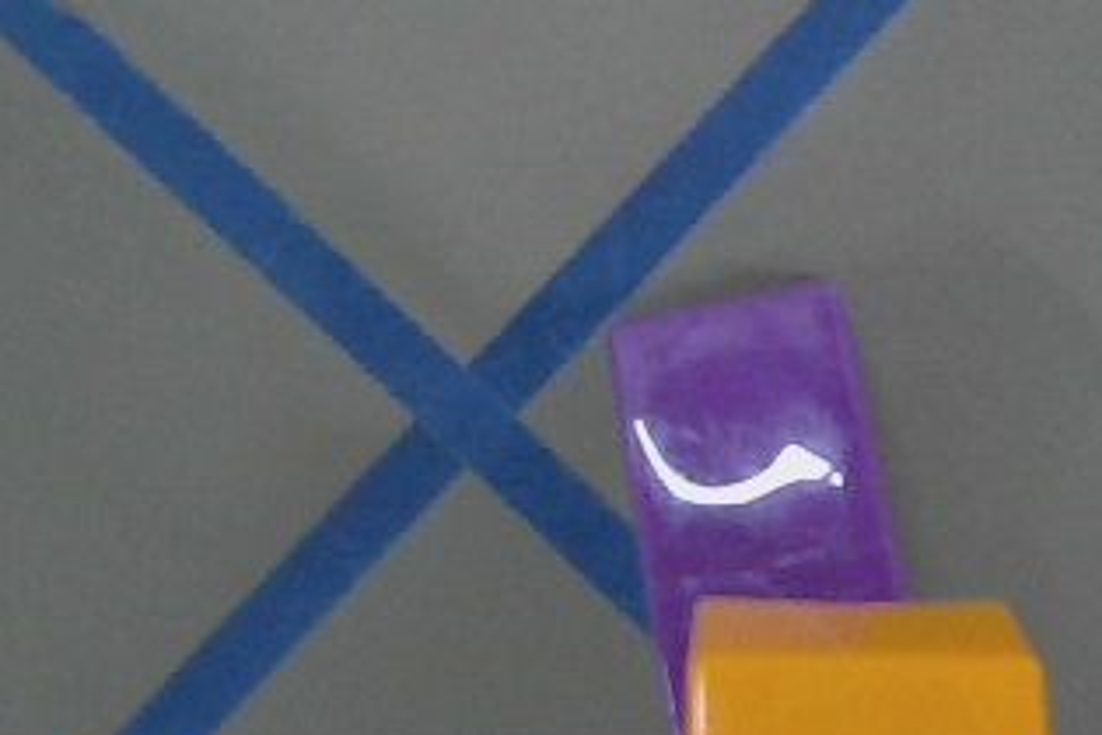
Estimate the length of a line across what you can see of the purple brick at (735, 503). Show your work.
True size ≈ 3.1 cm
Edges: (633, 525), (880, 473)
Apparent size = √((880 − 633)² + (525 − 473)²) = 252 px
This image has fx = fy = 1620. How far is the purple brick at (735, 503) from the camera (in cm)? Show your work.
Depth = focal length × true size ÷ apparent size = 1620 × 3.1 ÷ 252 = 19.9 cm
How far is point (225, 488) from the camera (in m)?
0.23
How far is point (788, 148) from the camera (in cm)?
22.6
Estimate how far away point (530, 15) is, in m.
0.23
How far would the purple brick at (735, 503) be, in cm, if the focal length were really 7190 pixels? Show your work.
Depth = focal length × true size ÷ apparent size = 7190 × 3.1 ÷ 252 = 88.4 cm
